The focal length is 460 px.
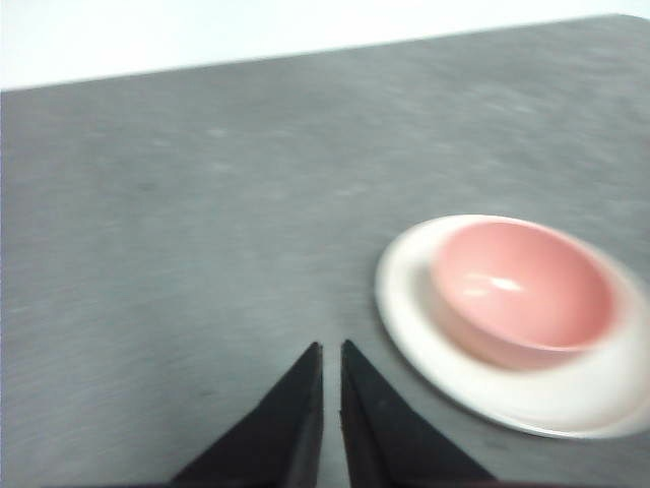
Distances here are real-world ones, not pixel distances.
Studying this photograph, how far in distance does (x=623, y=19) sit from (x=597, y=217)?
30.23 inches

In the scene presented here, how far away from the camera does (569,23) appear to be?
0.927m

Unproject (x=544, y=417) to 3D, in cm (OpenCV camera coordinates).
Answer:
(13.5, 11.0, 29.6)

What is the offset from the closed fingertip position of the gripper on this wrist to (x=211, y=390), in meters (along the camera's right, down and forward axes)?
(-0.081, 0.067, 0.183)

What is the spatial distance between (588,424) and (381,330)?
0.479 ft

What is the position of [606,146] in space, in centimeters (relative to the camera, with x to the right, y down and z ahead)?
(33.8, -12.0, 57.1)

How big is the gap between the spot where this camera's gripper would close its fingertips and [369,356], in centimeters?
21.5

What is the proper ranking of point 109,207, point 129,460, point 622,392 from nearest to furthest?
point 129,460
point 622,392
point 109,207

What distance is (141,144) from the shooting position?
20.72 inches

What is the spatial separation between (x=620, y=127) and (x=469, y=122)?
20.1cm

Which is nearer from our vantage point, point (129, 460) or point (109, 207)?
point (129, 460)

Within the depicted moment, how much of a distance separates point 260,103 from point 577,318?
0.462 meters

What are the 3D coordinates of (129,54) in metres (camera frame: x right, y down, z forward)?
(-0.279, -0.261, 0.637)

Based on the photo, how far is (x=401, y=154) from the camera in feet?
1.764

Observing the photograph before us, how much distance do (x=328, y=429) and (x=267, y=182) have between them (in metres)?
0.274

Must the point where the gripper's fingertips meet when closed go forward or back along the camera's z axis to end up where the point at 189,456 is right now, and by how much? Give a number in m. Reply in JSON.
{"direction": "forward", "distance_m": 0.151}

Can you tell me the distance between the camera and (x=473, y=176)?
0.509 meters

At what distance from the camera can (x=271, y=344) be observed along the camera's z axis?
335 millimetres

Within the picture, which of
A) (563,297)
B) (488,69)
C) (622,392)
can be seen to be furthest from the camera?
(488,69)

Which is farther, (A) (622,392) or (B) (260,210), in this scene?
(B) (260,210)

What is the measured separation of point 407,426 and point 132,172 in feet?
1.561

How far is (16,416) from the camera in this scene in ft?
0.946

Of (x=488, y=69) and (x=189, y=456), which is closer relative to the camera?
(x=189, y=456)

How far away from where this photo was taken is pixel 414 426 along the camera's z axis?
8.0cm

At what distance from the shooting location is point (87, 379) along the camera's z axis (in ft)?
1.015

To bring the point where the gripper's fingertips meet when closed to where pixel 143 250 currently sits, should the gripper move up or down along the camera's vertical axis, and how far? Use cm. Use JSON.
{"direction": "up", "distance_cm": 2.4}

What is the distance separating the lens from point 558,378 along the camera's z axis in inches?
12.53
